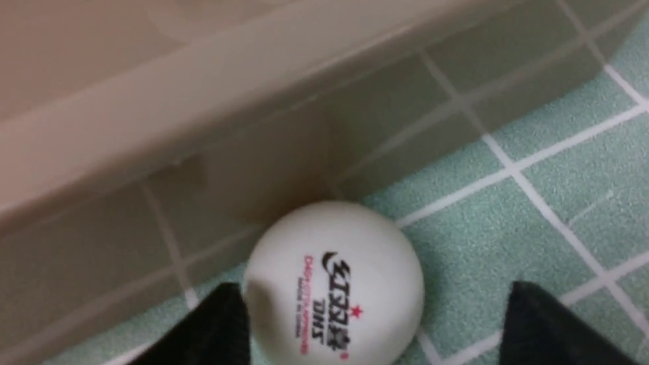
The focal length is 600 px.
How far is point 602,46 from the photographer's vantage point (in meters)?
0.162

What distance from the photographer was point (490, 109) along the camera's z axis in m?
0.159

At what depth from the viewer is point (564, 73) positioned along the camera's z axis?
16.4 centimetres

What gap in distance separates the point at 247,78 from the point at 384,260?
0.057 meters

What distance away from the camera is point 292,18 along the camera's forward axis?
0.081m

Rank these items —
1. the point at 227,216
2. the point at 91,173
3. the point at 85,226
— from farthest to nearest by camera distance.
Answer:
1. the point at 227,216
2. the point at 85,226
3. the point at 91,173

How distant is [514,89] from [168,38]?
12.7 cm

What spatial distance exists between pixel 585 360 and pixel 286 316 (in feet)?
0.186

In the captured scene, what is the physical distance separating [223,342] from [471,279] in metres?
0.076

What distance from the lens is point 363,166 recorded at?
0.480 feet

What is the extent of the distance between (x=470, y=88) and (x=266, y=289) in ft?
0.210

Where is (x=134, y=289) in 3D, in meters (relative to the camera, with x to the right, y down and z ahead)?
(-0.042, 0.024, 0.138)

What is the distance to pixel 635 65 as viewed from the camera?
190mm

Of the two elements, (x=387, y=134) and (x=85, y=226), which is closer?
(x=85, y=226)

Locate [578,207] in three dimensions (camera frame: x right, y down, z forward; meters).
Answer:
(0.071, 0.007, 0.163)

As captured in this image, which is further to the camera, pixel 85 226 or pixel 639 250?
pixel 639 250

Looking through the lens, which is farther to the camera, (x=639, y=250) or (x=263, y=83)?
(x=639, y=250)

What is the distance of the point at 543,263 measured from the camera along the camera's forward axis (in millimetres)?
155

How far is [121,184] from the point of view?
0.246 ft

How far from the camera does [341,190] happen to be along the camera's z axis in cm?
15.4

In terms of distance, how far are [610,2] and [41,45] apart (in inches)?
7.47

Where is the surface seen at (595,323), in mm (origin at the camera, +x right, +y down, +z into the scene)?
(67, 35, 144)

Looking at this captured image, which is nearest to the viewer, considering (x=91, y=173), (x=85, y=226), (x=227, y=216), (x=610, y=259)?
(x=91, y=173)
